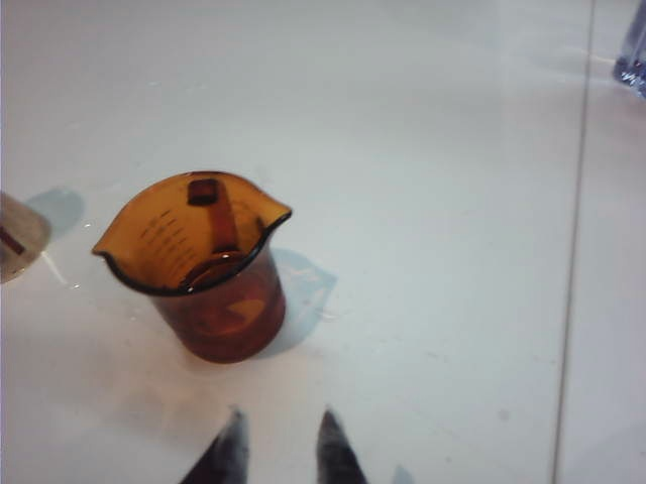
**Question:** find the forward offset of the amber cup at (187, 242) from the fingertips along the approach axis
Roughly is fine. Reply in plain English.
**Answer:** Projected onto the approach axis, the distance from the fingertips to the amber cup at (187, 242) comes to 0.10 m.

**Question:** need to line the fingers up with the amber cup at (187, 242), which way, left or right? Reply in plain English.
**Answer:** Relative to the gripper, the amber cup at (187, 242) is on the left.

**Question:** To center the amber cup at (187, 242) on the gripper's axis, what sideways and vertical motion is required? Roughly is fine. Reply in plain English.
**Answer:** The alignment correction needed for the amber cup at (187, 242) in the gripper's frame is 0.05 m left and 0.02 m down.

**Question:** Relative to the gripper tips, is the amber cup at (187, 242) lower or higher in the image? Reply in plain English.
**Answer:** The amber cup at (187, 242) is higher in the image.

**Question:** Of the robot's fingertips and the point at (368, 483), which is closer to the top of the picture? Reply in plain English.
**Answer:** The robot's fingertips are closer to the top edge than the point at (368, 483).

